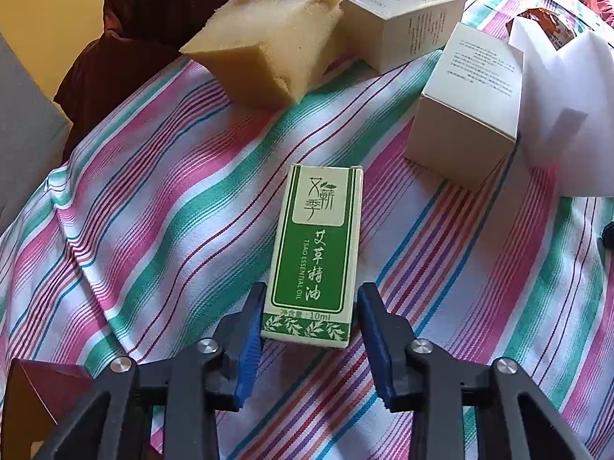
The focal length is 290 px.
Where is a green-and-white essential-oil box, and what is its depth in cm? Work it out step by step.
Position in the image: (315, 256)
Endpoints: (273, 247), (356, 260)
Size in pixels = sqrt((356 - 273)^2 + (260 - 247)^2) = 84 px
Actual size: about 3.1 cm
Depth = focal length * actual size / size in pixels = 290 * 3.1 / 84 = 10.7 cm
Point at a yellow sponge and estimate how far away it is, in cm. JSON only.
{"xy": [267, 41], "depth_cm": 13.2}
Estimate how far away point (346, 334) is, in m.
0.094
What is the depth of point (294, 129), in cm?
16.9
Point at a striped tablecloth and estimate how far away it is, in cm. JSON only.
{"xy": [176, 213], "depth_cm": 15.0}
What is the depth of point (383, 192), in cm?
15.4
